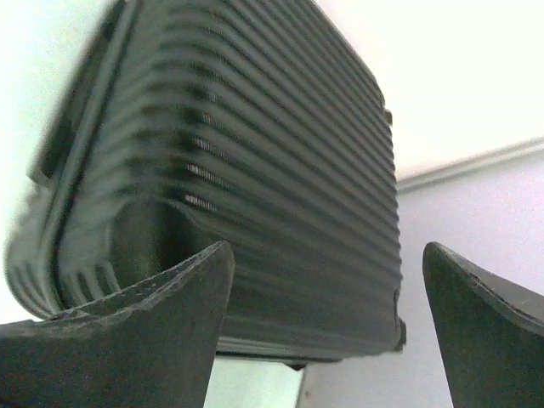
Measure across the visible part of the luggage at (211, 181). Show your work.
Physical size ≈ 38.2 cm
Edge pixels: (36, 181), (394, 181)
Apparent size = 394 − 36 = 358 px
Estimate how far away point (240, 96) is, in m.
0.285
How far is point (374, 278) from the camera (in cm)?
38.5
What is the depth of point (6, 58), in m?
0.341
